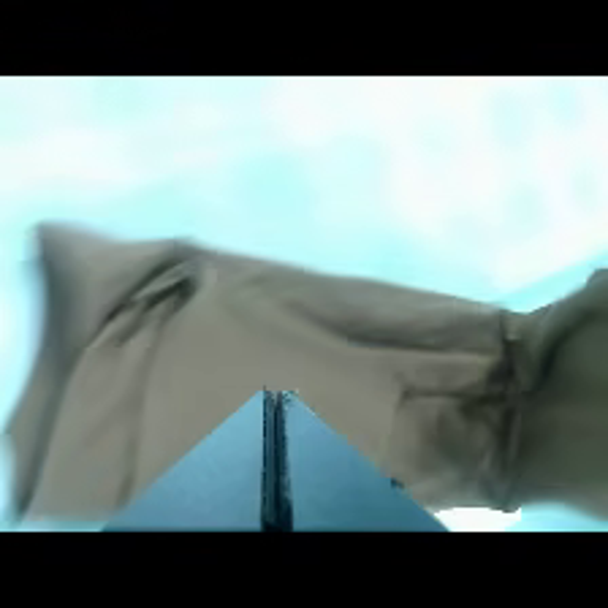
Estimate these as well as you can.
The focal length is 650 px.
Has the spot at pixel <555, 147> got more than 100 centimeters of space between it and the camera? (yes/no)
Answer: no
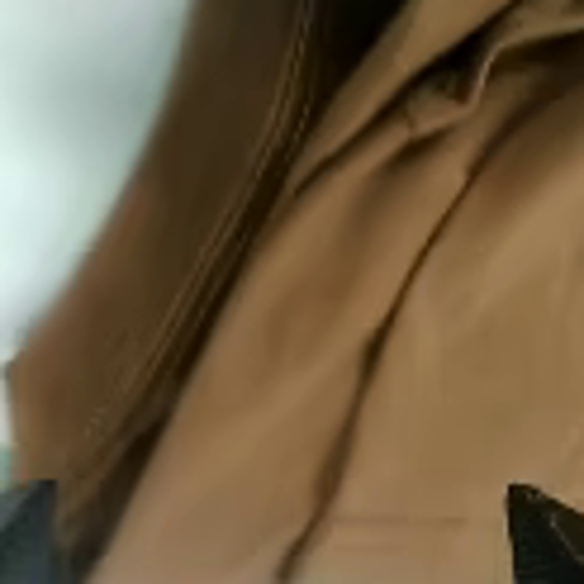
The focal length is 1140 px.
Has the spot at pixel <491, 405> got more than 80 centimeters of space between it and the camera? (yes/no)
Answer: no
